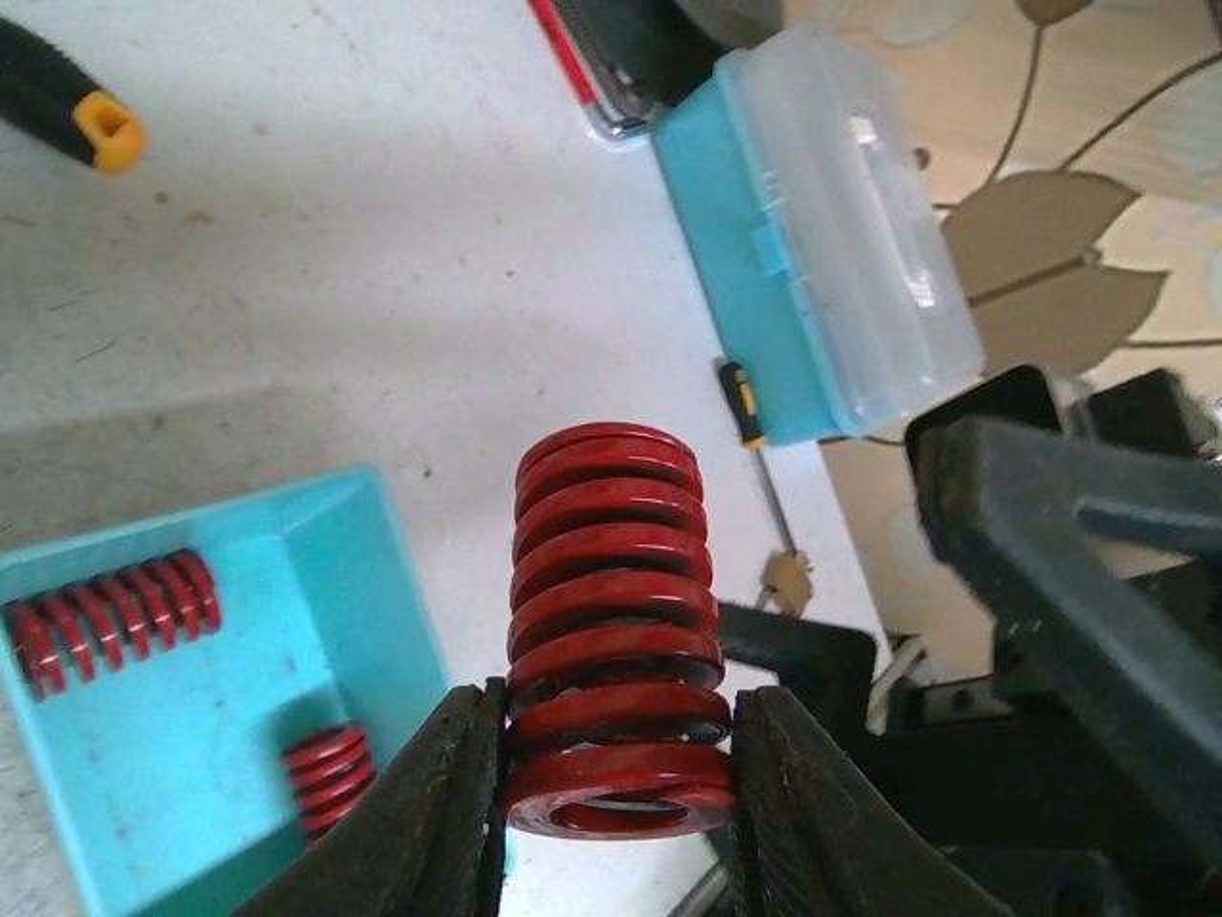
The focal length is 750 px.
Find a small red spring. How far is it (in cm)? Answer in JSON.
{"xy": [163, 597], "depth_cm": 23.1}
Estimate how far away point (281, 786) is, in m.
0.267
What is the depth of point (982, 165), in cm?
53.2
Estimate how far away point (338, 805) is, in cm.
25.4
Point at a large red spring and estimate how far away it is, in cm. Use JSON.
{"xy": [617, 711], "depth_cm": 8.6}
